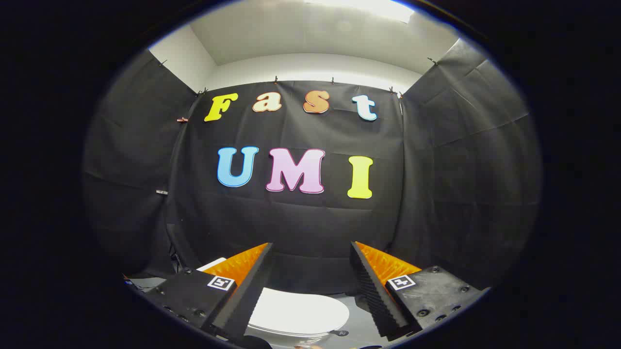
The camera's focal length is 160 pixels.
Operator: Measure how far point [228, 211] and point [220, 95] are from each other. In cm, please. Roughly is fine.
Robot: The distance is about 127 cm.
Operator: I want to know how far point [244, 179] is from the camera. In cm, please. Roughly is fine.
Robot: Maybe 98 cm.
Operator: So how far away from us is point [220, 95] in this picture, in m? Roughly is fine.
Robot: About 1.14 m from the camera.
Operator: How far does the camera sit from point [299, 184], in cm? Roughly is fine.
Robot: Roughly 99 cm from the viewpoint.
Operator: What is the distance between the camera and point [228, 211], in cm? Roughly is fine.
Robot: It's 95 cm away.
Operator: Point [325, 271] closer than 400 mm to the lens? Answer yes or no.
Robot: no
